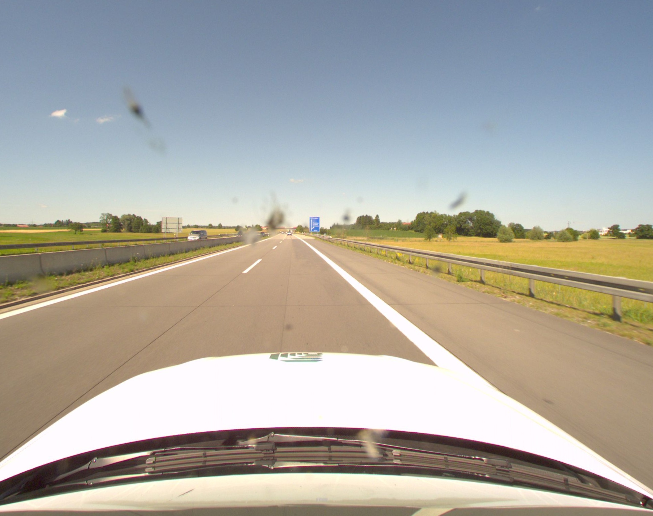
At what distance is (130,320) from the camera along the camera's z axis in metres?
5.52

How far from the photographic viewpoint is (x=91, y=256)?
1178 cm

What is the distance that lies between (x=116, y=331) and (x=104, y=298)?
10.1 feet

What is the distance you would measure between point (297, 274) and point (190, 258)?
10843 mm

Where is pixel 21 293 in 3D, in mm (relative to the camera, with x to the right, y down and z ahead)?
(-7532, 894, 7351)

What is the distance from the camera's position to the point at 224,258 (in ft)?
62.0

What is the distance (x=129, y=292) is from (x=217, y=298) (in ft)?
9.07

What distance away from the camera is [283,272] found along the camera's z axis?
12.2 m

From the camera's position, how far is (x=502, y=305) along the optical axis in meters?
7.01

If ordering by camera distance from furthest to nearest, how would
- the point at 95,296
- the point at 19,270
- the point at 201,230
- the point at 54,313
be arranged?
1. the point at 201,230
2. the point at 19,270
3. the point at 95,296
4. the point at 54,313

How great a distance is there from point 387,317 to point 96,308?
5876 millimetres

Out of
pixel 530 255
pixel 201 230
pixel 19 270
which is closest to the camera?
pixel 19 270

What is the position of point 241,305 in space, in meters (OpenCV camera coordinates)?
(-1.78, 0.97, 6.66)

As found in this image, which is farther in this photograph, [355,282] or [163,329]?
[355,282]

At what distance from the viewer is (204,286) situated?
29.8 ft

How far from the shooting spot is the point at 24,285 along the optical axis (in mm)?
7930

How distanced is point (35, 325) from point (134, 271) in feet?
26.5

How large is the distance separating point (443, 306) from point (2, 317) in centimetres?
848

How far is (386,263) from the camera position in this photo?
1560 cm

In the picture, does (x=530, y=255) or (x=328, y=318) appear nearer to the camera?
(x=328, y=318)

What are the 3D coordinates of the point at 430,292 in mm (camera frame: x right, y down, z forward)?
(2466, 801, 8304)

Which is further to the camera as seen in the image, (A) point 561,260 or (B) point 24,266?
(A) point 561,260

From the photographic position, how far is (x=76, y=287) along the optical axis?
8.99 m
